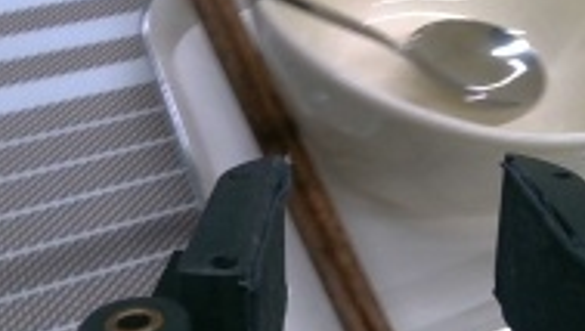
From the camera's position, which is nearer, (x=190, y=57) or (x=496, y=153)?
(x=496, y=153)

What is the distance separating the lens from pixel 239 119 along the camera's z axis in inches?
8.39

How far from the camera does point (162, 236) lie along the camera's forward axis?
18.8 centimetres

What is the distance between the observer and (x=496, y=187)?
0.149 metres

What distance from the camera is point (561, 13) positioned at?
0.211 meters

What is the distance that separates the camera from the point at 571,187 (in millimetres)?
90

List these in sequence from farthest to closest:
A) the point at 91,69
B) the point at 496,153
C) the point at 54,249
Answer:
the point at 91,69 > the point at 54,249 > the point at 496,153

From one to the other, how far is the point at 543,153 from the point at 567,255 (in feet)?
0.190

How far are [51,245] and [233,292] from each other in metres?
0.127

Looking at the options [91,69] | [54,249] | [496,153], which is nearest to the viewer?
[496,153]

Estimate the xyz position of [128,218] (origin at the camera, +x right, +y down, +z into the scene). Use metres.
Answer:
(-0.046, 0.015, 0.192)

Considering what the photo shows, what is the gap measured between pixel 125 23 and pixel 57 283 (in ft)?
0.326

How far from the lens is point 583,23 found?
20.5 centimetres

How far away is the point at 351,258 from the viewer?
0.528 ft

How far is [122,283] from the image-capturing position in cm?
18.0

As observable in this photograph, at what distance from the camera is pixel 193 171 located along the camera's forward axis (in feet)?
0.637

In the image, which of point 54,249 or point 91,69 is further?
point 91,69

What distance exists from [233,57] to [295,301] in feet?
0.237

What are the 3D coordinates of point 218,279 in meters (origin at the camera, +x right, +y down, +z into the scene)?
(-0.008, 0.012, 0.073)

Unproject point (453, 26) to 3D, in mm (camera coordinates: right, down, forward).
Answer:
(51, -44, 210)

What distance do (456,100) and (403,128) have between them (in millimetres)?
78

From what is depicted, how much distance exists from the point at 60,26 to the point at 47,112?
3.9cm
